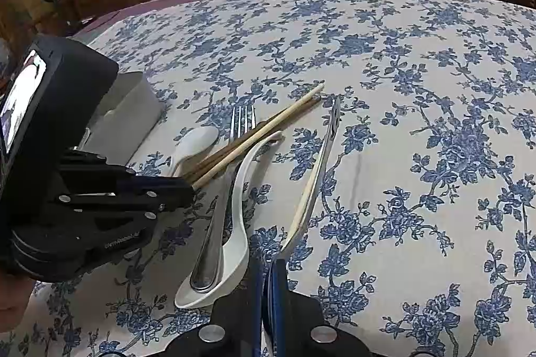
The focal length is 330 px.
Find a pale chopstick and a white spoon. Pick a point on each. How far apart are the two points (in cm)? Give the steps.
Pale chopstick: pixel (290, 111), depth: about 30.0 cm
White spoon: pixel (196, 140), depth: about 29.6 cm
Difference across the image: about 9.2 cm
Depth difference = 30.0 - 29.6 = 0.4 cm
Total distance = sqrt(difference across the image^2 + depth difference^2) = sqrt(9.2^2 + 0.4^2) = 9.2 cm
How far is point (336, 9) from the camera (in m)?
0.47
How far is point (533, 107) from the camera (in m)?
0.24
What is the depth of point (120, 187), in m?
0.21
